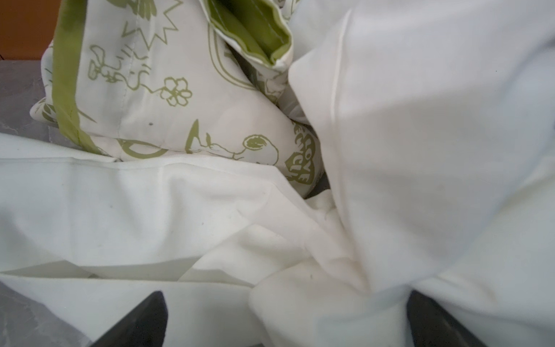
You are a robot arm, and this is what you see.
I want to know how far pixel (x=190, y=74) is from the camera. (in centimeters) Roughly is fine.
12 cm.
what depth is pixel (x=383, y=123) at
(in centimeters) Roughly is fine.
7 cm.
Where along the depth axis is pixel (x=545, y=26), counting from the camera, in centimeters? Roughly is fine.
5 cm.
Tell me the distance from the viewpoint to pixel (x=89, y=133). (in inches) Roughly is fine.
5 in.
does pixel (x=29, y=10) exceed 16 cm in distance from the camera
Yes.
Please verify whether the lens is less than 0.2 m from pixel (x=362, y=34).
Yes.
